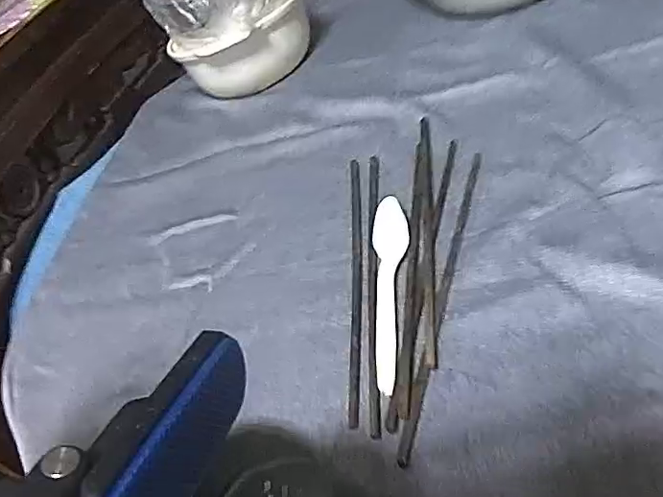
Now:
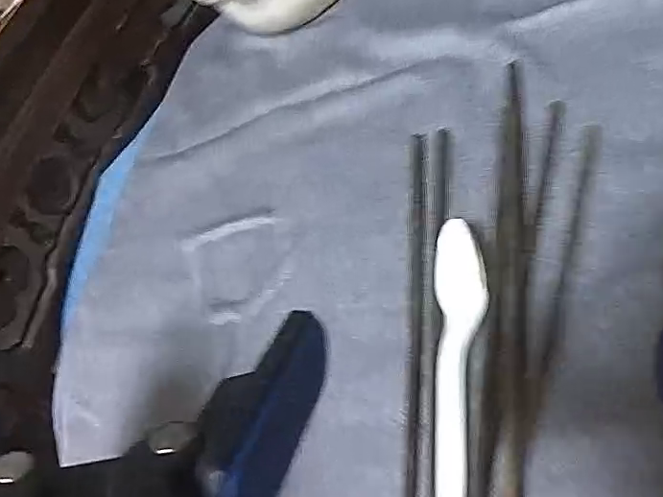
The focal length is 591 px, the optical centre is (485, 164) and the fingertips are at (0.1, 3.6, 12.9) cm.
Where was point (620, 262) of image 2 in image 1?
[494, 223]
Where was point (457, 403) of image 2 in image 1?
[389, 306]
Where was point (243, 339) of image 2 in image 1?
[212, 293]
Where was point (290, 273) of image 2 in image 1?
[252, 248]
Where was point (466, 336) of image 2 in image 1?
[396, 264]
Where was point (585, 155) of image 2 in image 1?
[472, 168]
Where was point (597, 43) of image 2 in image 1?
[482, 108]
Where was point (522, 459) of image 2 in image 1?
[436, 333]
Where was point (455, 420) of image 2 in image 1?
[388, 316]
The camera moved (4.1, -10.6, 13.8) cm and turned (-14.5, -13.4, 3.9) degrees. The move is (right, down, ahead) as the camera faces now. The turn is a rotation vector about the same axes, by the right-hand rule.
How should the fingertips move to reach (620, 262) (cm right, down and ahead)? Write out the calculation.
Match in image 1: (494, 223)
Lens distortion: small
With the camera's turn undone = (494, 223) rotated by (14.5, 13.4, -3.9) degrees = (636, 66)
Disparity in y = 66 - 262 = -196 px
Pixels from centre = 66 - 164 = -98 px
Depth = (focal length * move down - pixels from centre * move ahead) / disparity = (591 * (-10.6) - (-98) * 13.8) / (-196) = (-6264.6 - (-1352.4)) / (-196) = -4912.2 / (-196) = 25.1 cm
Right of the camera ~ 5.9 cm
Down from the camera ~ 4.3 cm
Offset = (right, down, depth) - fingertips = (5.9, 4.3, 25.1) - (0.1, 3.6, 12.9) = (5.8, 0.7, 12.2) cm
Is that point where the fingertips would close? no
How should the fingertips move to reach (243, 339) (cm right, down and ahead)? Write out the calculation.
Match in image 1: (212, 293)
Lens distortion: large, but it has little effect on this depth
With the camera's turn undone = (212, 293) rotated by (14.5, 13.4, -3.9) degrees = (374, 149)
Disparity in y = 149 - 339 = -190 px
Pixels from centre = 149 - 164 = -15 px
Depth = (focal length * move down - pixels from centre * move ahead) / disparity = (591 * (-10.6) - (-15) * 13.8) / (-190) = (-6264.6 - (-207)) / (-190) = -6057.6 / (-190) = 31.9 cm
Right of the camera ~ -14.3 cm
Down from the camera ~ 10.3 cm
Offset = (right, down, depth) - fingertips = (-14.3, 10.3, 31.9) - (0.1, 3.6, 12.9) = (-14.4, 6.7, 19.0) cm
Is that point where the fingertips would close? no
